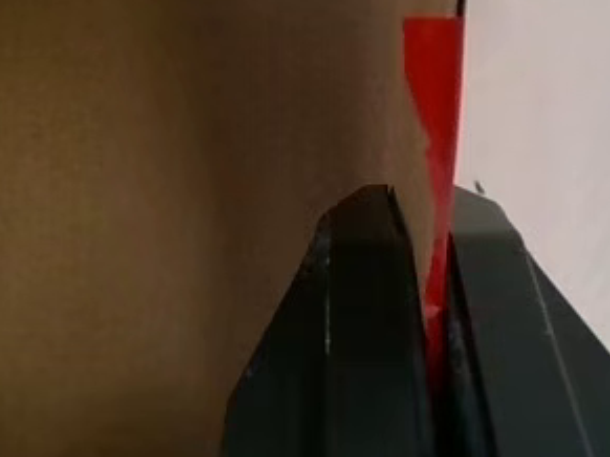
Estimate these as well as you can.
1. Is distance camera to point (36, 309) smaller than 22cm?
yes
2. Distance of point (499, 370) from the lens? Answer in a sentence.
The camera is 6cm from point (499, 370).
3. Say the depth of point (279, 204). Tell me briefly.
Somewhere near 13cm.
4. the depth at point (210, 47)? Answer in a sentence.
Point (210, 47) sits about 13cm away.
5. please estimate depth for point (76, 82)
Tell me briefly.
Estimated at 13cm.
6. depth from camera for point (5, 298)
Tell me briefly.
Around 14cm.
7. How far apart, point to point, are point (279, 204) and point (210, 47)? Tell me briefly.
Roughly 3cm in a straight line.
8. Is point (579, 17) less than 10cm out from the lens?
no
